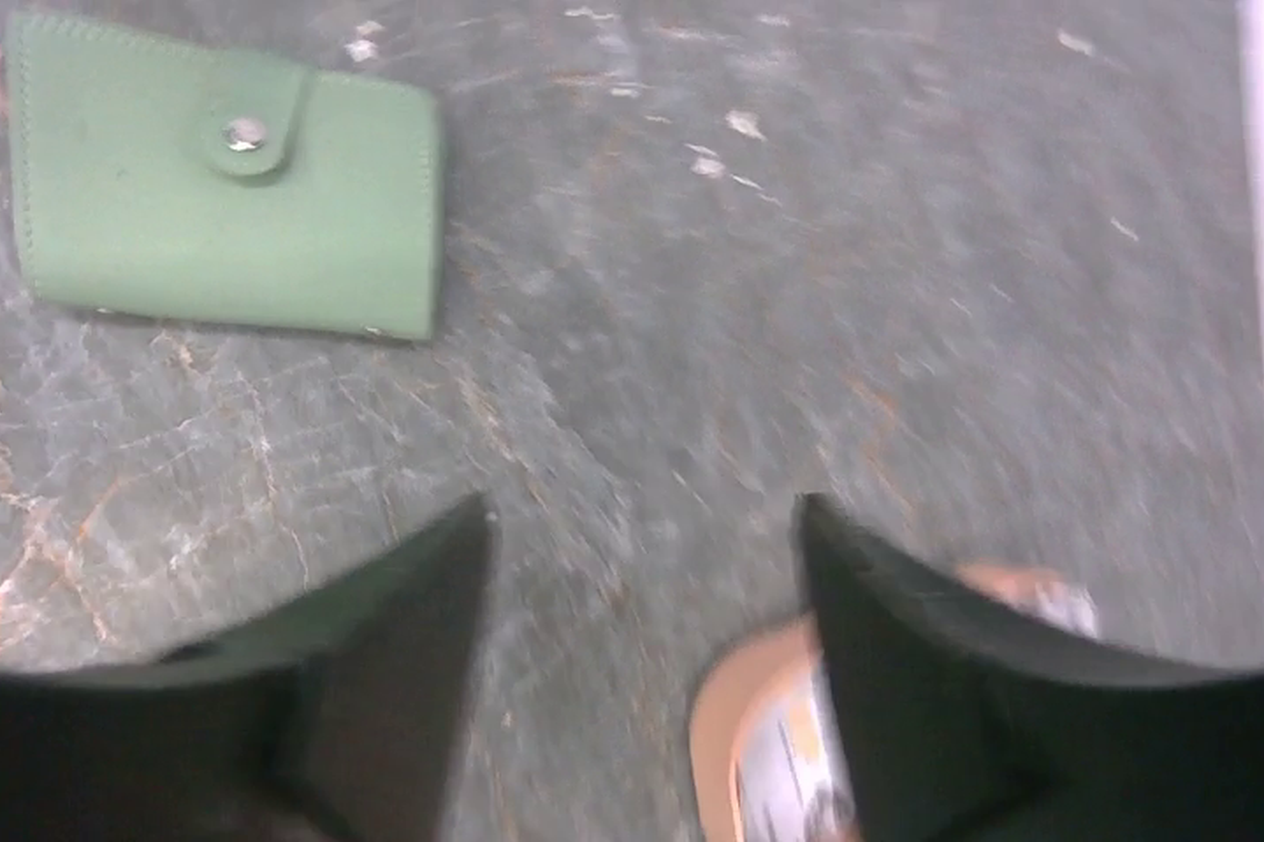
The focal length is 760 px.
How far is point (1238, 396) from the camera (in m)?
0.453
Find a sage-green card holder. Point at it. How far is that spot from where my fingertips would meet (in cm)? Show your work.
Where the fingertips would meet: at (643, 508), depth ≈ 15.0 cm
Sage-green card holder: at (229, 173), depth ≈ 21.0 cm
Ahead = object depth - fingertip depth = 21.0 - 15.0 = 6.0 cm
Right of the fingertips ≈ -11.6 cm
Down from the fingertips ≈ -8.6 cm
Straight-line distance = sqrt(ahead^2 + right^2 + down^2) = sqrt(6.0^2 + (-11.6)^2 + (-8.6)^2) = 15.6 cm
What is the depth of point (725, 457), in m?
0.309
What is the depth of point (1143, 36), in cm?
40.7
